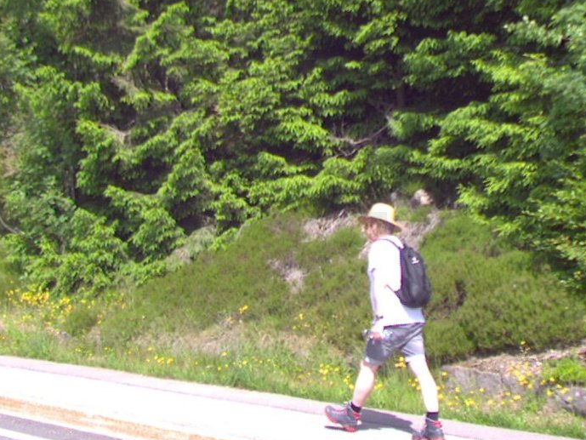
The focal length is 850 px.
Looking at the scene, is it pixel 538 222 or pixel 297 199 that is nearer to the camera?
pixel 538 222

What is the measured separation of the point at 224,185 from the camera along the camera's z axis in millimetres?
14071

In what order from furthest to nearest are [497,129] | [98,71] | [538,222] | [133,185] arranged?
[98,71] → [133,185] → [497,129] → [538,222]

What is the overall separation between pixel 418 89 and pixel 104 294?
246 inches

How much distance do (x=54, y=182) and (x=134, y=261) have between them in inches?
88.5

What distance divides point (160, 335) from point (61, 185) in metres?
5.28

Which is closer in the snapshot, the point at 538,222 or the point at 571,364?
the point at 571,364

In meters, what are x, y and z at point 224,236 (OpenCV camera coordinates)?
(-1.15, 0.26, 14.11)

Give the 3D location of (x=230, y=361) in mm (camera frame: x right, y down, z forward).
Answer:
(-810, 1765, 10882)

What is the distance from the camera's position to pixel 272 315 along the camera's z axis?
11.1m

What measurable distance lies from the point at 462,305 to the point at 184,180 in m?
5.58

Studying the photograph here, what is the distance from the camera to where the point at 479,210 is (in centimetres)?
1117

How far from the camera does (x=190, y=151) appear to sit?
13.9 m

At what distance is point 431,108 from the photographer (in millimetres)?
13457

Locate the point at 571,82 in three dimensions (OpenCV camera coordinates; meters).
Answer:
(2.93, -1.41, 9.23)

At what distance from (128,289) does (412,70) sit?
216 inches

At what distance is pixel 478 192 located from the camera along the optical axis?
1162 cm

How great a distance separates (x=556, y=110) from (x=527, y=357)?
2823 millimetres

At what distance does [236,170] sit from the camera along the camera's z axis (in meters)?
14.1

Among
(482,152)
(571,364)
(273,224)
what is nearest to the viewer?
(571,364)

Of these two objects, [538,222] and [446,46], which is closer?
[538,222]

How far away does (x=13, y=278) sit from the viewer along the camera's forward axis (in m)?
15.0

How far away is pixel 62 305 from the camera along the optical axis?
13832mm
